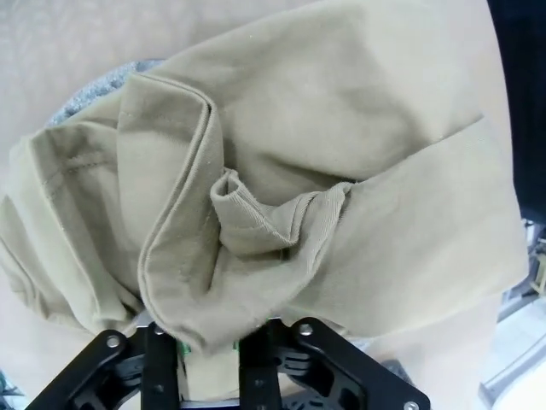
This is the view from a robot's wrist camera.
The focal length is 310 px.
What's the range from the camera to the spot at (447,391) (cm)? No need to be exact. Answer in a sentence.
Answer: Relative to the camera, the spot at (447,391) sits at a depth of 33 cm.
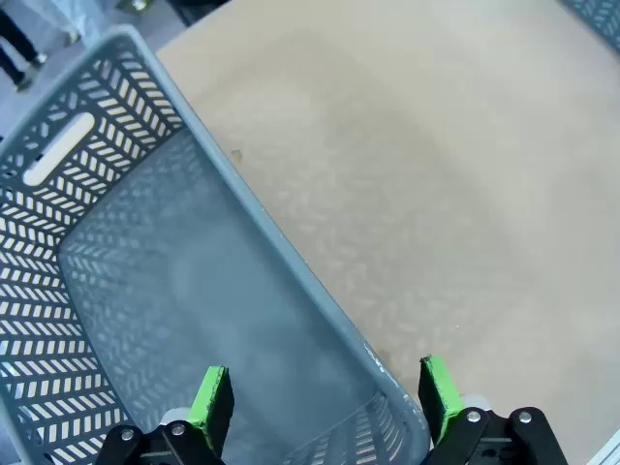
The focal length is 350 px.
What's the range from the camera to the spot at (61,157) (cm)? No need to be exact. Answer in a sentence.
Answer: Relative to the camera, the spot at (61,157) sits at a depth of 24 cm.
